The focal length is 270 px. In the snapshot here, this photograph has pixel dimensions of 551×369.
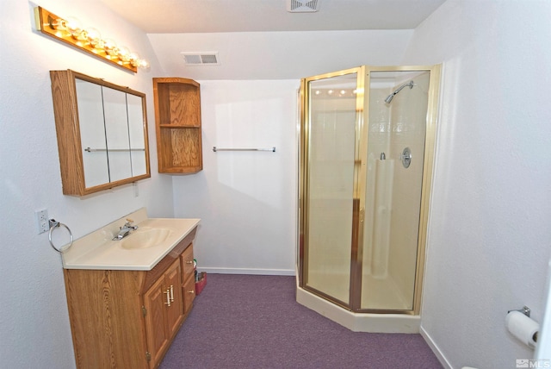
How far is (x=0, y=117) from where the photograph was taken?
1213mm

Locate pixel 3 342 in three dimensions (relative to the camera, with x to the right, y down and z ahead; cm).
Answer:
(-123, 72, 123)

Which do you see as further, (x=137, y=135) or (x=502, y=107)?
(x=137, y=135)

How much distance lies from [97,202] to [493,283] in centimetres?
242

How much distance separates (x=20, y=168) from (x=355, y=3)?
7.38 feet

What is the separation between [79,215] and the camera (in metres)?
1.67

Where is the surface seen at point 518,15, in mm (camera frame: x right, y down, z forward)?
(1134, -785, 1261)

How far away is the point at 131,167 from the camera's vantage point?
2.08m

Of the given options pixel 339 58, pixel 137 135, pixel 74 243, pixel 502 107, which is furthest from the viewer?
pixel 339 58

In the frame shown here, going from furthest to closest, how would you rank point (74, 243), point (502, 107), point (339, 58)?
point (339, 58), point (74, 243), point (502, 107)

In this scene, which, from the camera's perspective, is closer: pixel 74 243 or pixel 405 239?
pixel 74 243

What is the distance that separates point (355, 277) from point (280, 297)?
85 cm

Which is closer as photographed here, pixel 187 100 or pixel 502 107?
pixel 502 107

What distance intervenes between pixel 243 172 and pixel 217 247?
37.2 inches

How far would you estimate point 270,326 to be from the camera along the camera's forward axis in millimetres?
2281

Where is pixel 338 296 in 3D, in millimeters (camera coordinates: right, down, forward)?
(563, 992, 2406)

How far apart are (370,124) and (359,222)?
903 millimetres

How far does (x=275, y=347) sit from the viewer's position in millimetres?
2043

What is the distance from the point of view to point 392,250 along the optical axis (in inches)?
105

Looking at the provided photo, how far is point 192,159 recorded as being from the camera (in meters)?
2.99

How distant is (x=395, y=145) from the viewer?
2535mm

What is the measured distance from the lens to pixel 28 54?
4.42ft

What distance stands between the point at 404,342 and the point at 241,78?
2.82 m
